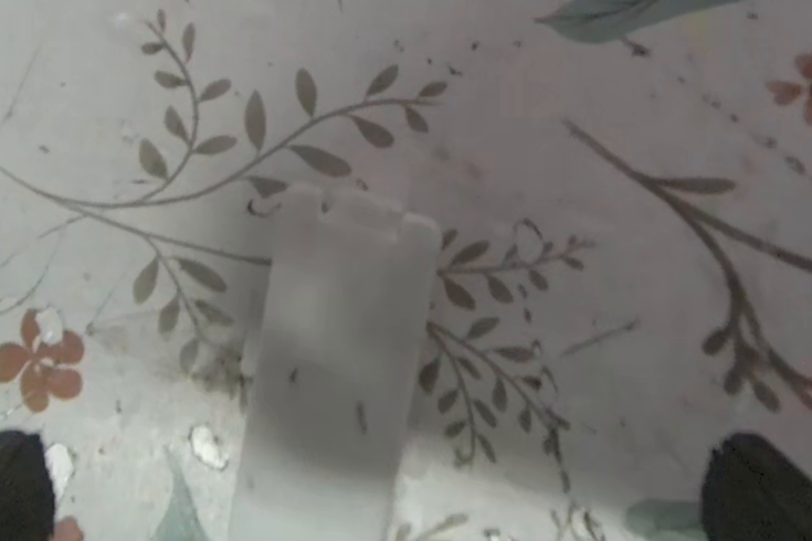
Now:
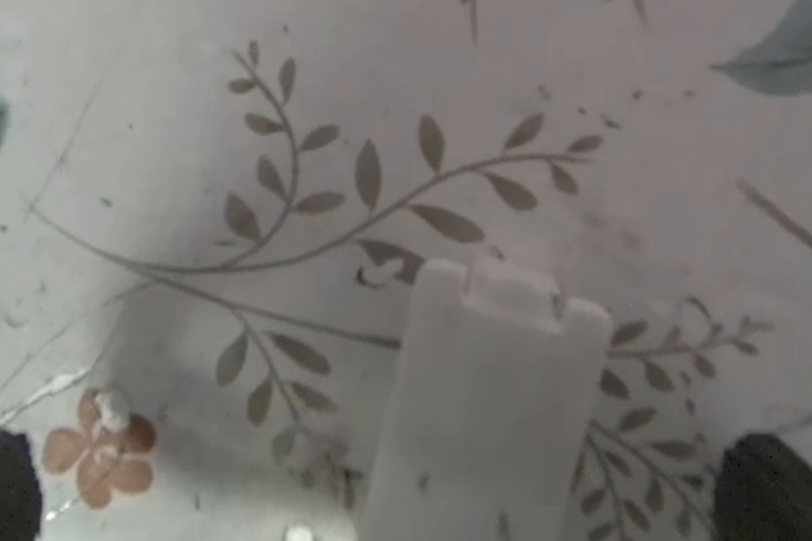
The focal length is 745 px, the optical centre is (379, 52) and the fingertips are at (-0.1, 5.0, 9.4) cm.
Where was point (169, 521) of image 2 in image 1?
[96, 422]
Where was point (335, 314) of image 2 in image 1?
[230, 240]
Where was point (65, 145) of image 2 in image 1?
[11, 102]
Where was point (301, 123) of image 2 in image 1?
[199, 78]
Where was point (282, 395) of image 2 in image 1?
[187, 311]
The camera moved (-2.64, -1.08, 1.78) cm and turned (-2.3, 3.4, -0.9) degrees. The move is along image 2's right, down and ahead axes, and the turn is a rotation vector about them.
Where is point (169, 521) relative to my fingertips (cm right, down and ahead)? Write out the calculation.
In image 1: (96, 422)
Lens distortion: small
Corrected for the turn = (96, 422) rotated by (2.3, -3.4, 0.9) degrees = (45, 389)
Shift in y = 389 − 521 = -132 px
Pixels from centre = 389 − 52 = 337 px
Depth = (focal length × move down − pixels from centre × move ahead) / shift = (745 × (-1.08) − 337 × 1.78) / (-132) = (-804.6 − 599.86) / (-132) = -1404.46 / (-132) = 10.6 cm
Right of the camera ≈ -3.0 cm
Down from the camera ≈ 6.3 cm
Offset = (right, down, depth) − fingertips = (-3.0, 6.3, 10.6) − (-0.1, 5.0, 9.4) = (-2.9, 1.3, 1.2) cm
Between the fingers? maybe
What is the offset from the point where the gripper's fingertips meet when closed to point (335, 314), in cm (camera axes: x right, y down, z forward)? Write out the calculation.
In image 1: (230, 240)
Lens distortion: small
Corrected for the turn = (230, 240) rotated by (2.3, -3.4, 0.9) degrees = (182, 208)
Shift in x = 182 − 335 = -153 px
Pixels from centre = 182 − 379 = -197 px
Depth = (focal length × move right − pixels from centre × move ahead) / shift = (745 × (-2.64) − (-197) × 1.78) / (-153) = (-1966.8 − (-350.66)) / (-153) = -1616.14 / (-153) = 10.6 cm
Right of the camera ≈ -0.6 cm
Down from the camera ≈ 3.5 cm
Offset = (right, down, depth) − fingertips = (-0.6, 3.5, 10.6) − (-0.1, 5.0, 9.4) = (-0.5, -1.5, 1.2) cm
Between the fingers? no
